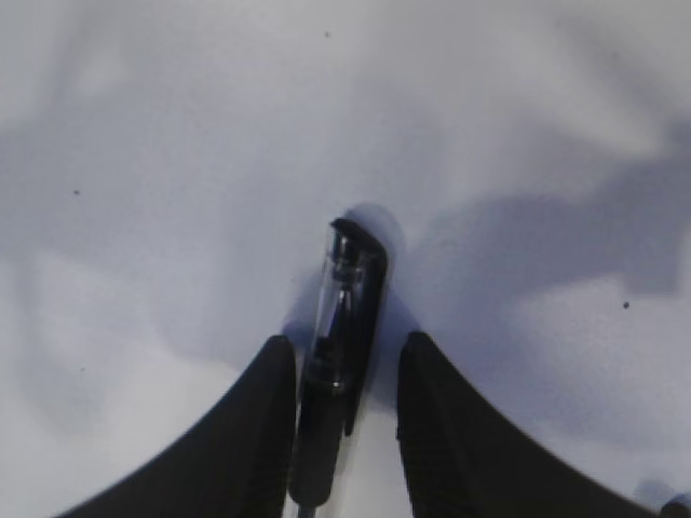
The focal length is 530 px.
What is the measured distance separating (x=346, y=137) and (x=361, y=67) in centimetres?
1.4

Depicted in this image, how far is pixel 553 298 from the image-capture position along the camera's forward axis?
0.113 m

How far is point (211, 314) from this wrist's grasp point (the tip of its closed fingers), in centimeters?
3.1

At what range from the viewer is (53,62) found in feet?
0.356

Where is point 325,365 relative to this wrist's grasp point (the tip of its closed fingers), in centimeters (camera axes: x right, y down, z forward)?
(-0.4, 0.2, -0.6)

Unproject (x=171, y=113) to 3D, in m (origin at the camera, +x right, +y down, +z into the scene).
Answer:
(-0.036, -0.026, 0.109)

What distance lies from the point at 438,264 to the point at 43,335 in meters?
0.095

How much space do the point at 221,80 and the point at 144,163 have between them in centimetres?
2.5

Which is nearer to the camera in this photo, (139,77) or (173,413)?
(139,77)

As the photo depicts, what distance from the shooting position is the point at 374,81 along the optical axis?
104 millimetres

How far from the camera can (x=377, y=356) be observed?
4.78 inches

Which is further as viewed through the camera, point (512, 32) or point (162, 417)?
point (162, 417)

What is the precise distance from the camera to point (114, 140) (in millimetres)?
112

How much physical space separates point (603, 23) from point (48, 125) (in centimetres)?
11.2

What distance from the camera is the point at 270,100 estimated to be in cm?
10.7

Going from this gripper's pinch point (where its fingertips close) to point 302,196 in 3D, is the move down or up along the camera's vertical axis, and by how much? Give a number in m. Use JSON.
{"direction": "up", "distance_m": 0.034}

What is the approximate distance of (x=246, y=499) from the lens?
0.067 m

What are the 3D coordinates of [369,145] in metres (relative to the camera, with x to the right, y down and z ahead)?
(0.004, -0.019, 0.107)

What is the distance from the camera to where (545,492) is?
2.48 inches

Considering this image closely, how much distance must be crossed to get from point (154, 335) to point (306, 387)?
38mm

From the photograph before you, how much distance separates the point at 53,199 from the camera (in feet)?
0.385

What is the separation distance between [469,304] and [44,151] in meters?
0.097

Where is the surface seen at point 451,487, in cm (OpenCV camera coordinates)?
(1.4, 3.3, 7.0)

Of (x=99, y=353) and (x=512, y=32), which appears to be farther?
(x=99, y=353)

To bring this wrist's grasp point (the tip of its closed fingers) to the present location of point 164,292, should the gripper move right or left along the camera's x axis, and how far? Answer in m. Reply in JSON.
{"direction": "left", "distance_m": 0.041}
